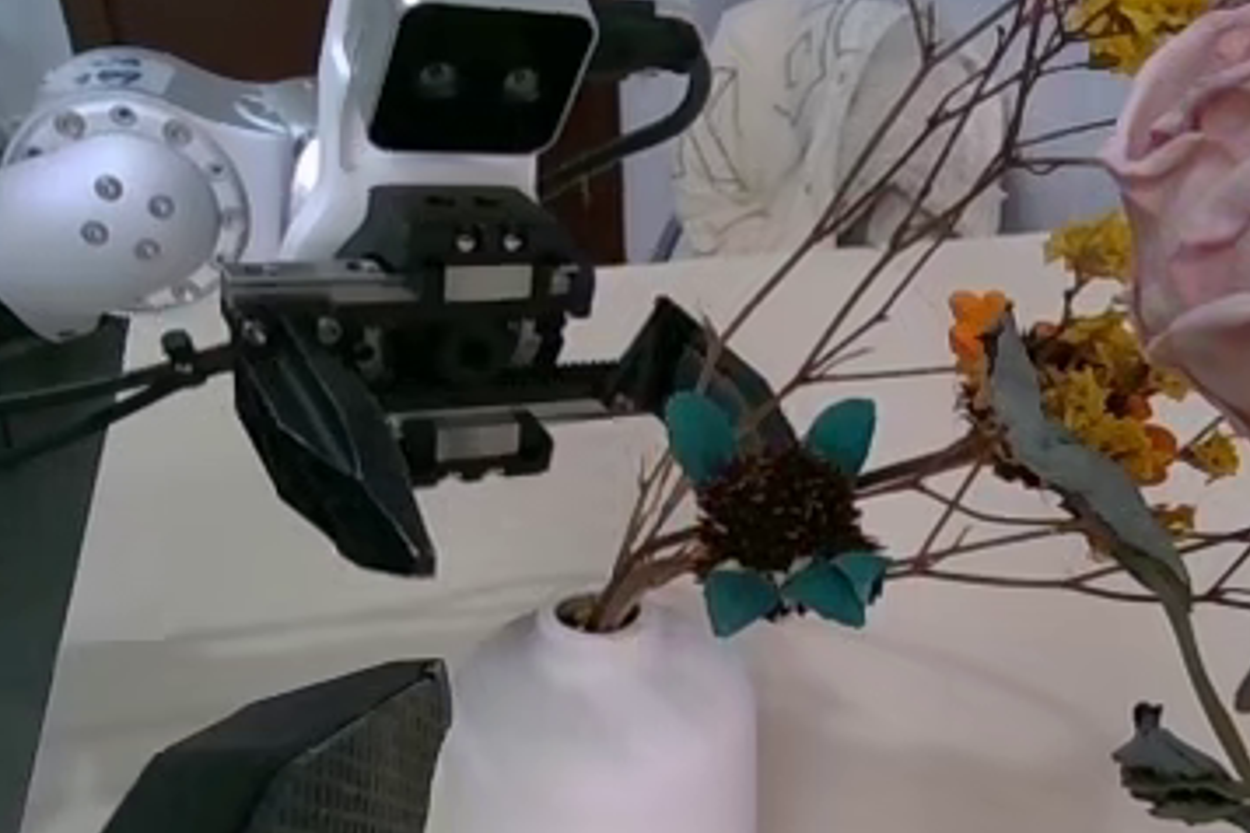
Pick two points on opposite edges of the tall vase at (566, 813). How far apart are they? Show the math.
Actual size: about 7.1 cm
Opposite edges: (456, 813), (754, 813)
Apparent size = 754 - 456 = 298 px
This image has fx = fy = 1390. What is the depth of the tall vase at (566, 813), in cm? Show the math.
Distance from the camera = focal length * actual size / apparent size = 1390 * 7.1 / 298 = 33.1 cm
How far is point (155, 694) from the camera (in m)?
0.455
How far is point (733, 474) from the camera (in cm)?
24.8
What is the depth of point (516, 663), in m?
0.309
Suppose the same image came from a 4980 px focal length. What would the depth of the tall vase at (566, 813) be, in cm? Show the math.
Distance from the camera = focal length * actual size / apparent size = 4980 * 7.1 / 298 = 118.7 cm
